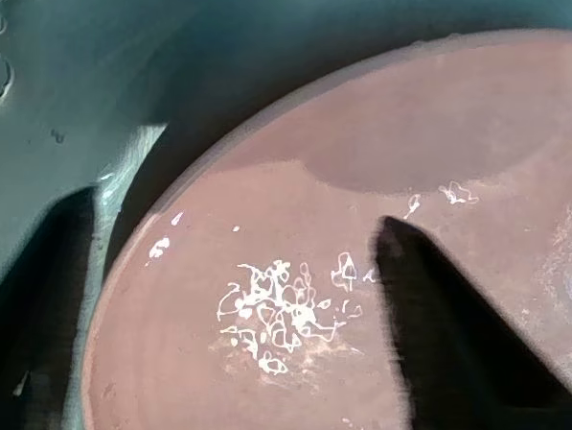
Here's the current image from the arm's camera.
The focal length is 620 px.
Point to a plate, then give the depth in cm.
291,394, 17.6 centimetres
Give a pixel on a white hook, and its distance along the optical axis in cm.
There isn't a white hook in this view.
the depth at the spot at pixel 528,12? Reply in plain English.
The distance from the camera to the spot at pixel 528,12 is 16.7 centimetres.
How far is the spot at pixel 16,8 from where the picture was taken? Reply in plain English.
Along the camera's viewing axis, the spot at pixel 16,8 is 13.5 centimetres out.
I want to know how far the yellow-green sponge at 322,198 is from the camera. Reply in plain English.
I'd need a view that shows the yellow-green sponge, and this one doesn't.
